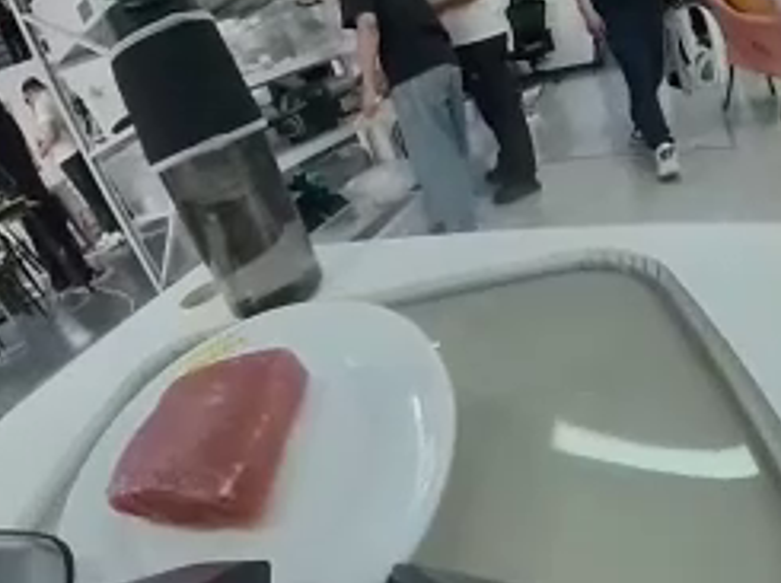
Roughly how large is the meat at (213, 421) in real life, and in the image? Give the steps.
Real span ≈ 5.6 cm
Endpoints: (179, 525), (234, 359)
Span in pixels = √((234 − 179)² + (525 − 359)²) = 175 px
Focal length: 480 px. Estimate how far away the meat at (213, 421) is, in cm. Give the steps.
Depth = focal length × real span ÷ span in pixels = 480 × 5.6 ÷ 175 = 15.4 cm
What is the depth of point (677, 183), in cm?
202.9
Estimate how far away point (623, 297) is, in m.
0.23
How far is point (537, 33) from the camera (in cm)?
456.1
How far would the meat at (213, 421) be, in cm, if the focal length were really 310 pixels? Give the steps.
Depth = focal length × real span ÷ span in pixels = 310 × 5.6 ÷ 175 = 9.9 cm
